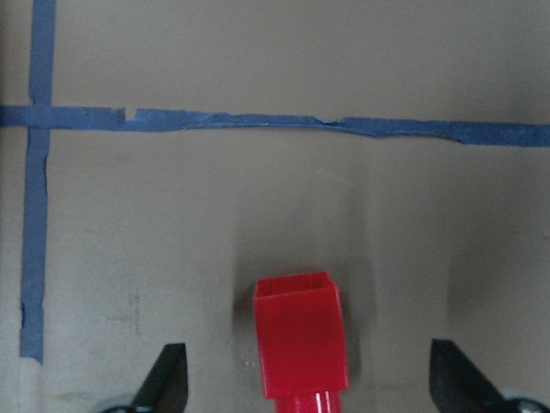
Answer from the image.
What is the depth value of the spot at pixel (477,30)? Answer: That's 0.174 metres.
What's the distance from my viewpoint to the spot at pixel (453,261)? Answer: Depth: 0.175 metres.
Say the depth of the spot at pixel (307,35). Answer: I'd say 0.173 metres.
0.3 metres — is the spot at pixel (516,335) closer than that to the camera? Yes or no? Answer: yes
